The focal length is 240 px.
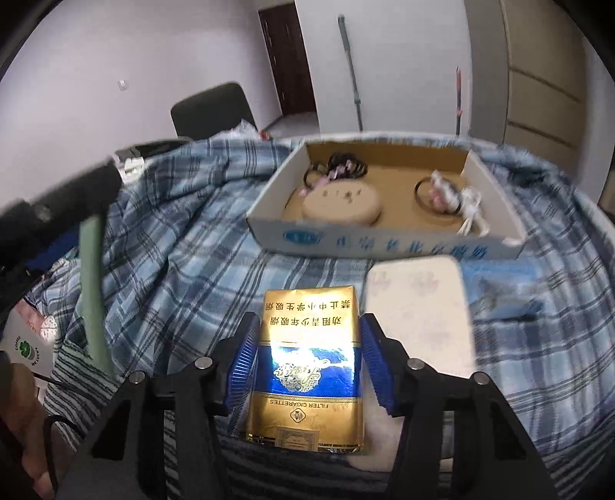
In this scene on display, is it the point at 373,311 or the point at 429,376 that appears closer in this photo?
the point at 429,376

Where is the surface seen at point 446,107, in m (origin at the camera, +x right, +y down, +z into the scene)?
(0.799, -0.852, 0.966)

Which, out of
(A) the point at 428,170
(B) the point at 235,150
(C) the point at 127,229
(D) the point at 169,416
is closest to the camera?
(D) the point at 169,416

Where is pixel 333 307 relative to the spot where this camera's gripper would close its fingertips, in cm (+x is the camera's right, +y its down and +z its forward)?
(1.2, -1.1, -1.4)

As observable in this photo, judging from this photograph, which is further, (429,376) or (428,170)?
(428,170)

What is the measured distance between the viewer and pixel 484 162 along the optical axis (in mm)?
265

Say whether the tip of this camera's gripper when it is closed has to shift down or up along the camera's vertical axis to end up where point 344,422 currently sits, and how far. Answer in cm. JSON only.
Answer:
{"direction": "down", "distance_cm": 3.3}

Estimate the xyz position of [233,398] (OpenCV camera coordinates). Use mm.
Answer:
(-25, 48, 66)

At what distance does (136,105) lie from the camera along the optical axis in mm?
1140

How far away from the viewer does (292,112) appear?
140.41 inches

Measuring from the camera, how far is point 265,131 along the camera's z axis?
3142 millimetres

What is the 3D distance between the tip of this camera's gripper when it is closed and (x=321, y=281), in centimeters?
6.2

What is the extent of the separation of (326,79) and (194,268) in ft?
4.398

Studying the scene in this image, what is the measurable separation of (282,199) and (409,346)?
0.648ft

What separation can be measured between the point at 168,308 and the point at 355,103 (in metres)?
1.377

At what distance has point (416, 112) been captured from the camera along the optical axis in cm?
106.2

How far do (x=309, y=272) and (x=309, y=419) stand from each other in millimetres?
127

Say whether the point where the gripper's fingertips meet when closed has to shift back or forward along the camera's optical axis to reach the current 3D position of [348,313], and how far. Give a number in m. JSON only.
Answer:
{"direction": "back", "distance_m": 0.018}

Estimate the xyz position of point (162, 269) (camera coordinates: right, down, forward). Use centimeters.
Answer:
(-15.6, 1.3, 22.2)

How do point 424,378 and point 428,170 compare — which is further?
point 428,170

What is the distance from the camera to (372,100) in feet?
3.580

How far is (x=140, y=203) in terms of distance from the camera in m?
0.269

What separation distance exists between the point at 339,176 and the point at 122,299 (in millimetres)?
299

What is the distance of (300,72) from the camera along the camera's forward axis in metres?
2.964

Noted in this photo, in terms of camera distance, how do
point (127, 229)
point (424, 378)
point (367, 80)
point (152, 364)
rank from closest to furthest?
point (424, 378) < point (152, 364) < point (127, 229) < point (367, 80)

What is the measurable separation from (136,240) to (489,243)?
40.1 cm

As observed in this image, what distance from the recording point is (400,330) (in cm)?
13.3
